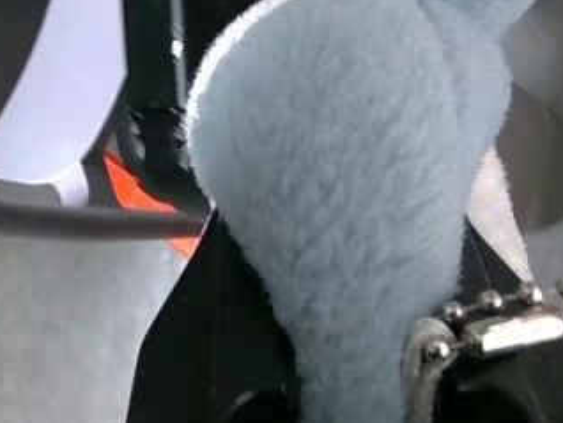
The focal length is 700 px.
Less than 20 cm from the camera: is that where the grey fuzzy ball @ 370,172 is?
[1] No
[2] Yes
[2]
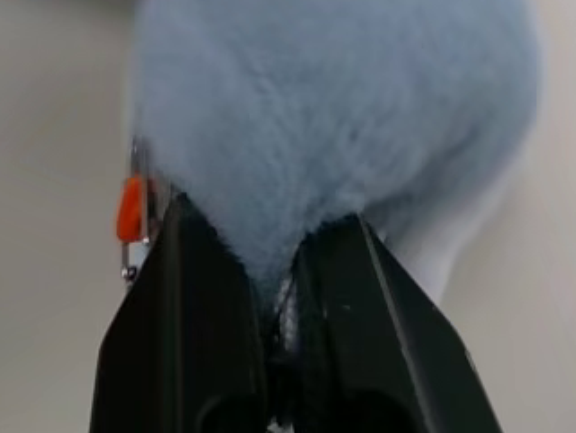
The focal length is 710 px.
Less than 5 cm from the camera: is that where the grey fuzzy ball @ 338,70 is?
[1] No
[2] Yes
[1]
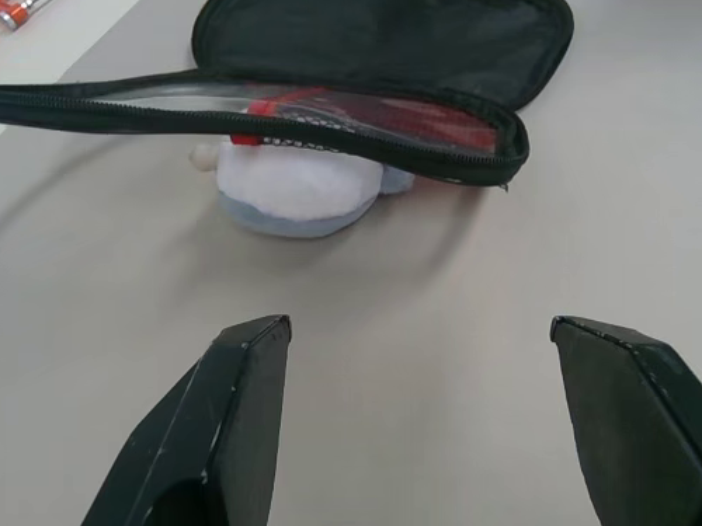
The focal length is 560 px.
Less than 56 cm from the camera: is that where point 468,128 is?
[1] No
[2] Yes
[2]
